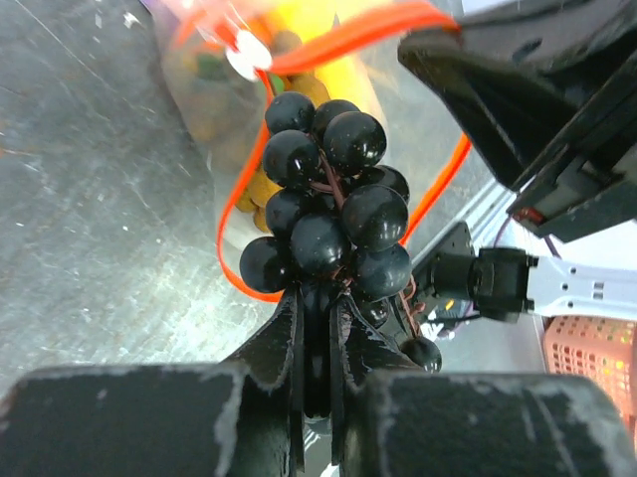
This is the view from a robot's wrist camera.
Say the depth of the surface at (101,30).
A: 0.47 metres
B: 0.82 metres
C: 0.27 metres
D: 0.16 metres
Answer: C
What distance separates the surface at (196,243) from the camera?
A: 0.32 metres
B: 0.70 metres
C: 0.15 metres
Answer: A
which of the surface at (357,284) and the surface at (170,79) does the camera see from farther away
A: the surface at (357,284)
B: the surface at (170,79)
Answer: B
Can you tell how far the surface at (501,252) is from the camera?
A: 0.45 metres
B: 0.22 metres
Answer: A
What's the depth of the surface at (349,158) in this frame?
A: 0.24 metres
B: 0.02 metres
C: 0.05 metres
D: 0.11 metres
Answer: D
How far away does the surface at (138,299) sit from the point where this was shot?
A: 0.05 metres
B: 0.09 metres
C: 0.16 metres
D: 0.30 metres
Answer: D
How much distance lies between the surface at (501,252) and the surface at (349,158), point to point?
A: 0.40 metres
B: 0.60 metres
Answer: A
